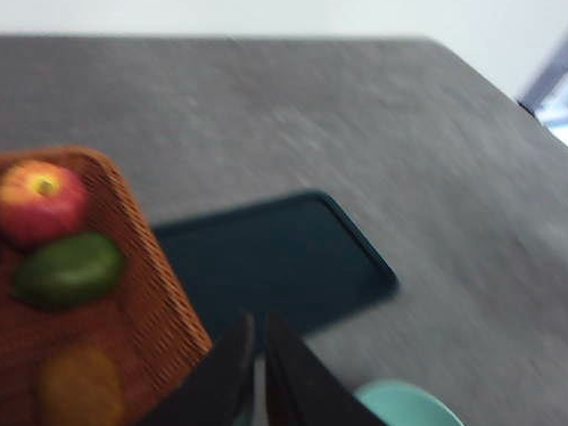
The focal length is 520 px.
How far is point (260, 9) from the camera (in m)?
0.858
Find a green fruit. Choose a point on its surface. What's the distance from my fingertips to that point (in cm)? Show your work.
Where the fingertips would meet: pixel (264, 327), depth ~ 12.3 cm
Green fruit: pixel (73, 270), depth ~ 39.3 cm
Ahead = object depth - fingertip depth = 39.3 - 12.3 = 27.0 cm
Right of the fingertips ~ -14.2 cm
Down from the fingertips ~ 2.1 cm
Distance = sqrt(ahead**2 + right**2 + down**2) = sqrt(27.0**2 + (-14.2)**2 + 2.1**2) = 30.6 cm
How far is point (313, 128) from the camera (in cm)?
75.0
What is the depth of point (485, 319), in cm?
58.1
